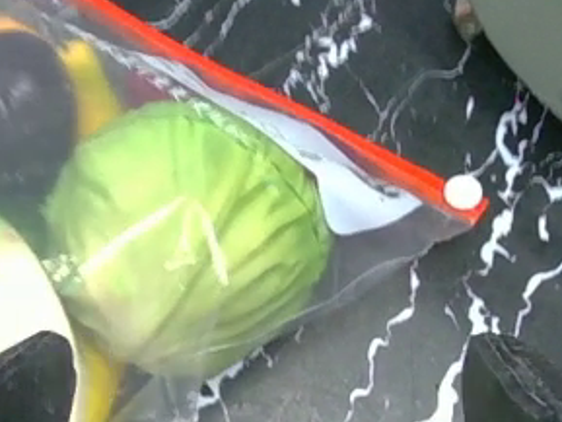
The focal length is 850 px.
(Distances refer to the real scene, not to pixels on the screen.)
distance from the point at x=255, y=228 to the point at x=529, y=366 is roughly 14.9 cm
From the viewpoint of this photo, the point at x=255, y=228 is 27.6 cm away.
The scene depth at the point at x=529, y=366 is 13.7 cm.
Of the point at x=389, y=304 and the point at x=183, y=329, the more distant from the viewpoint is the point at x=389, y=304.
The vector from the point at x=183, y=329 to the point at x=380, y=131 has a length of 17.0 cm.
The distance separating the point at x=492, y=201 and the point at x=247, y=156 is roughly 16.2 cm.
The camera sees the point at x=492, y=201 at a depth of 39.7 cm.
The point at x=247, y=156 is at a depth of 28.0 cm.
